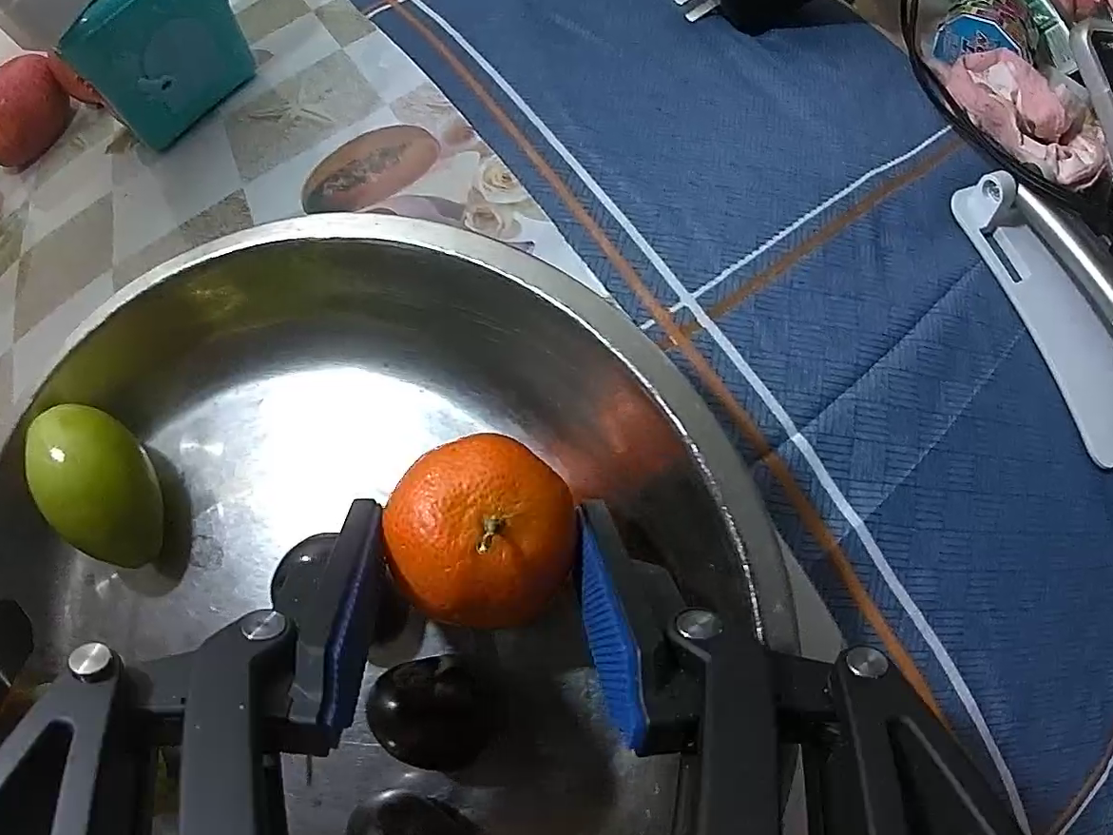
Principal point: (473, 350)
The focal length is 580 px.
Operator: What is the position of the tangerine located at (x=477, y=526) in inches, measured from the camera along the axes x right, y down, z forward?
Robot: 0.0, 1.1, 4.0
